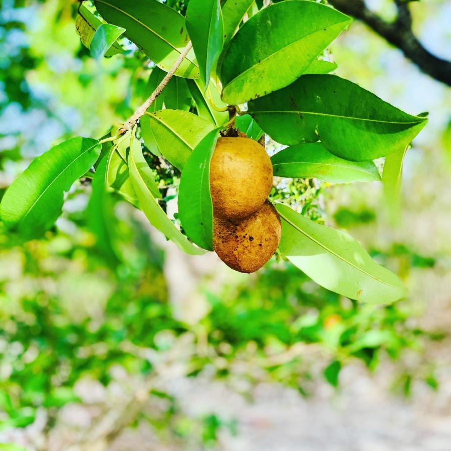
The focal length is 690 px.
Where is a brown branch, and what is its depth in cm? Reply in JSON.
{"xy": [155, 93], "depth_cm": 43.9}
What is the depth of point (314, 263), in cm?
48.4
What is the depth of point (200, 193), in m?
0.410
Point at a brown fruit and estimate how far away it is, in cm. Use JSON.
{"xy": [239, 177], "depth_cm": 43.4}
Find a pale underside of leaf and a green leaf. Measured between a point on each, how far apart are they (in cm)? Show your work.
Pale underside of leaf: pixel (339, 273), depth ≈ 48.0 cm
Green leaf: pixel (335, 117), depth ≈ 43.2 cm
Gap in the image plane ≈ 10.1 cm
Depth gap = 48.0 − 43.2 = 4.8 cm
Straight-line distance = √(gap in the image plane² + depth gap²) = √(10.1² + 4.8²) = 11.2 cm
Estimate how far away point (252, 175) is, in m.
0.438
